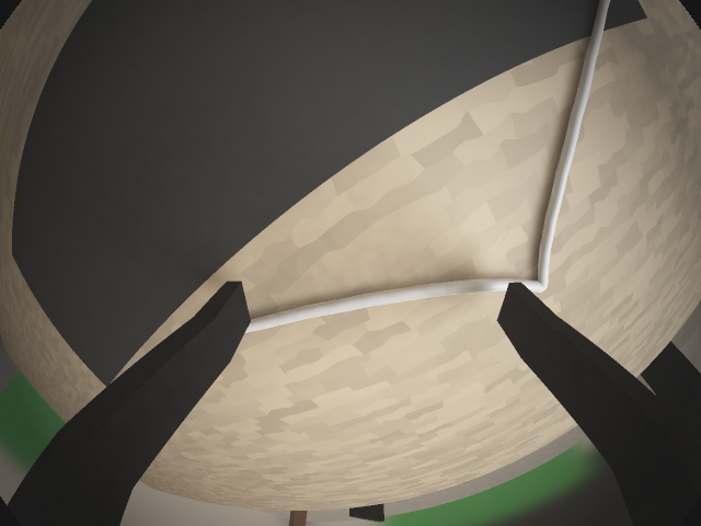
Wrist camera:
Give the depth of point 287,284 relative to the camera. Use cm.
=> I'd estimate 11.8 centimetres.
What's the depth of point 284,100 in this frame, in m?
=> Estimated at 0.084 metres.
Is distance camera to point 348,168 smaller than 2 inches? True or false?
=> False
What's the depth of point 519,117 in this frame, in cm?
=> The depth is 8.3 centimetres.
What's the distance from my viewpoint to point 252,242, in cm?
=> Around 10.9 centimetres.
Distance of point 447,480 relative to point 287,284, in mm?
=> About 340 millimetres, straight-line.
